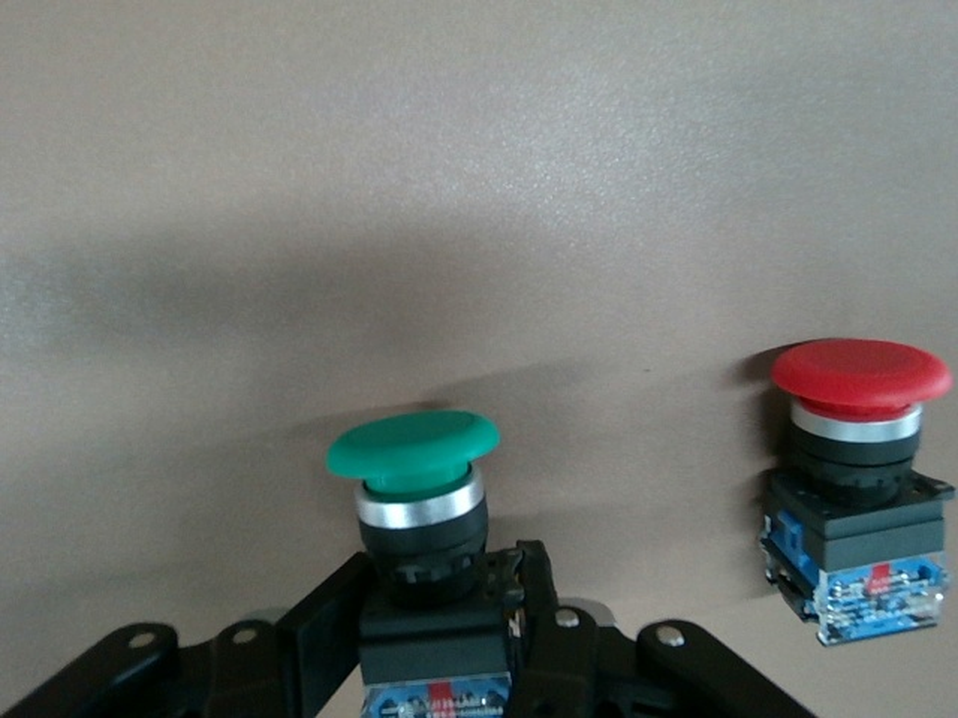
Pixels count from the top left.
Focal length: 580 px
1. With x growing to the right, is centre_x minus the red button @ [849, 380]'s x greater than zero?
no
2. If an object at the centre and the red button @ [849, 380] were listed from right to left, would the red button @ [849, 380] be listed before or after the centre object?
before
